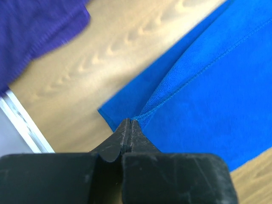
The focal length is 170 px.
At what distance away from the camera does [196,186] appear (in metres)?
0.030

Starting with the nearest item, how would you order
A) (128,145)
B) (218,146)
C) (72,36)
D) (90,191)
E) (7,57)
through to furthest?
(90,191), (128,145), (7,57), (72,36), (218,146)

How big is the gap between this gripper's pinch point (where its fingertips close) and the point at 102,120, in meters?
0.094

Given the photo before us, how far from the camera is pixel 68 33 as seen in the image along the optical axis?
212mm

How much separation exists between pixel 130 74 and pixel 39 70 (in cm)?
12.1

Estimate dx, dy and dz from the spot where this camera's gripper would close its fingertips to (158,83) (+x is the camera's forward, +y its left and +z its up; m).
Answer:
(0.081, -0.035, 0.045)

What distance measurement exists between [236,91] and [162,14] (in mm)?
151

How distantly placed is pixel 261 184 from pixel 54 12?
39.3 cm

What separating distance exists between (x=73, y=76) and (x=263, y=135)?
0.296 metres

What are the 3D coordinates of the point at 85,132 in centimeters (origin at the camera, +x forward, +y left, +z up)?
(23.4, 7.3, -3.9)

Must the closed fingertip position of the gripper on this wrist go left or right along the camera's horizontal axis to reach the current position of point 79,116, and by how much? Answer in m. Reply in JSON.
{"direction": "left", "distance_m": 0.074}

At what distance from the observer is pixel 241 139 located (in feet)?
0.831

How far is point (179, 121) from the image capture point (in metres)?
0.241

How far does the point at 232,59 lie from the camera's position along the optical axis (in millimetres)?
231

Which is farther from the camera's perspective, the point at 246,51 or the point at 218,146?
the point at 218,146

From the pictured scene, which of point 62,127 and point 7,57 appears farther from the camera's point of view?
point 62,127

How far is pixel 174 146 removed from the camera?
246 mm

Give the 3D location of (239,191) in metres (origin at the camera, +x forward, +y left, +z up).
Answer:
(0.266, -0.165, -0.142)

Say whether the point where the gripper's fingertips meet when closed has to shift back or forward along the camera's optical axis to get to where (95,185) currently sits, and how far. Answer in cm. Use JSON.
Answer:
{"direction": "back", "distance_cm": 10.8}

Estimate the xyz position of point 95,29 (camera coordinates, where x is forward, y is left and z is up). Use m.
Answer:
(0.217, 0.055, 0.098)

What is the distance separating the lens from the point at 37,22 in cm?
19.8

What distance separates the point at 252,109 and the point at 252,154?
7.3cm

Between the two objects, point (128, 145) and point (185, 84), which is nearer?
point (128, 145)

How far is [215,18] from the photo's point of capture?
226 millimetres

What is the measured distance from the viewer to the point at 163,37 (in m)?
0.225

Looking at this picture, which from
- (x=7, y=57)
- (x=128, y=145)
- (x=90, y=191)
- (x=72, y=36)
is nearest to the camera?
(x=90, y=191)

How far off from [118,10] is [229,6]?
0.150 m
